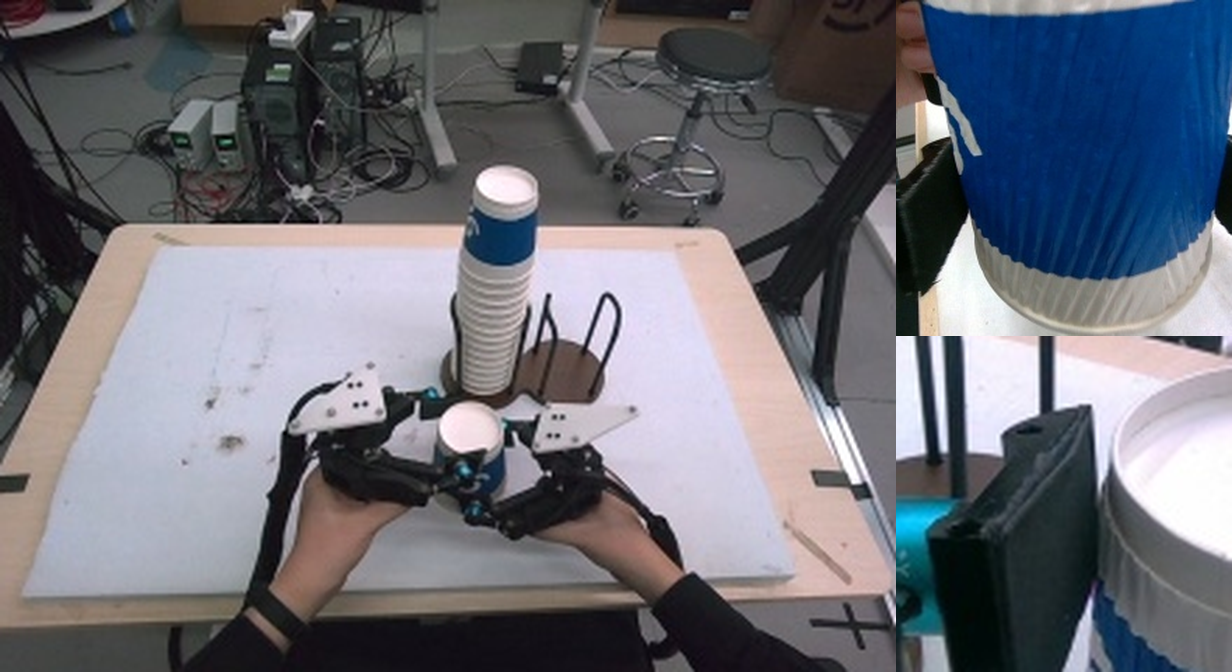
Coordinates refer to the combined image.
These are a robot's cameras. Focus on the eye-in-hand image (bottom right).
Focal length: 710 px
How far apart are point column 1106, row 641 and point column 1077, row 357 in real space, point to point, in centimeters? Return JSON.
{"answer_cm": 46.9}

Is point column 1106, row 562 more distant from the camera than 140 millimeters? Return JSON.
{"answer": false}

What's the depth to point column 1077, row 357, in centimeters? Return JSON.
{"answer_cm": 54.8}

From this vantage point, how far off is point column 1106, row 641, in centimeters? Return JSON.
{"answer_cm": 9.7}

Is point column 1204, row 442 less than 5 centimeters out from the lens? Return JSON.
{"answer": false}

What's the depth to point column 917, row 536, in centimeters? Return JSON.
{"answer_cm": 9.1}

